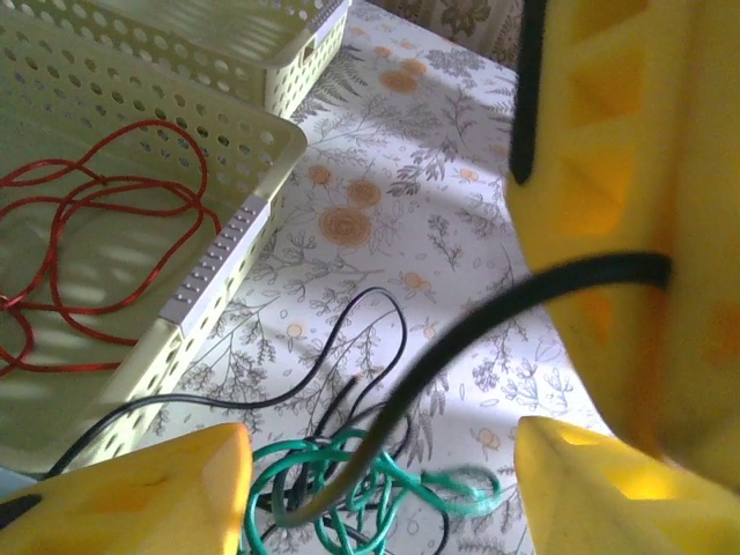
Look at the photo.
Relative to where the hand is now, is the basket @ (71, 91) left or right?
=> left
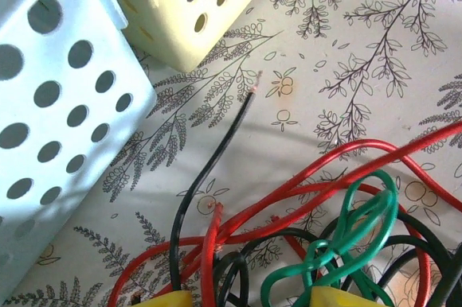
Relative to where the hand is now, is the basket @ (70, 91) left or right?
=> left
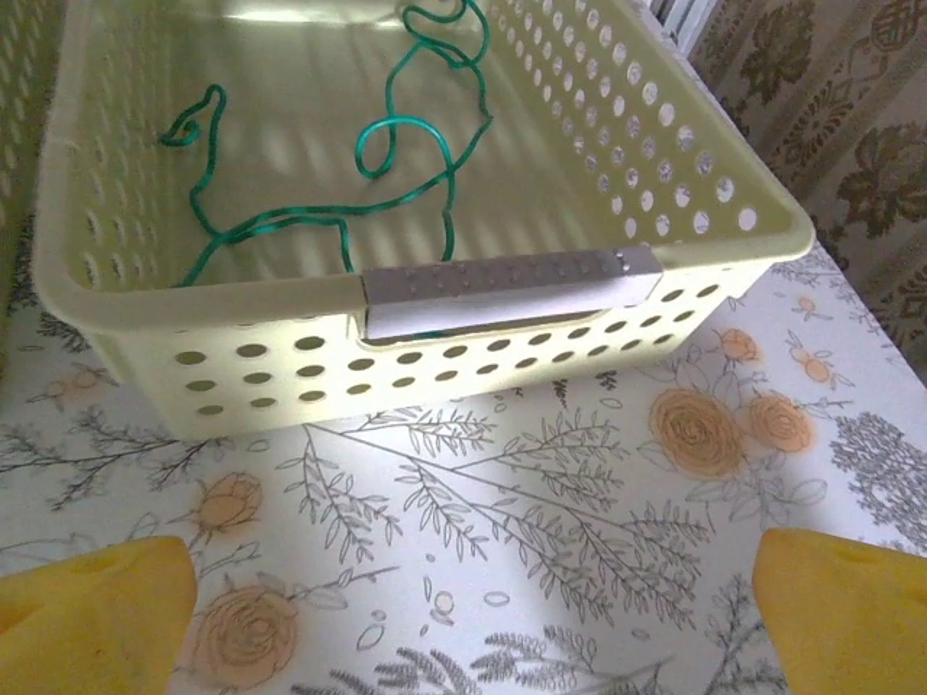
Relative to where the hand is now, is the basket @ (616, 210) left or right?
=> right
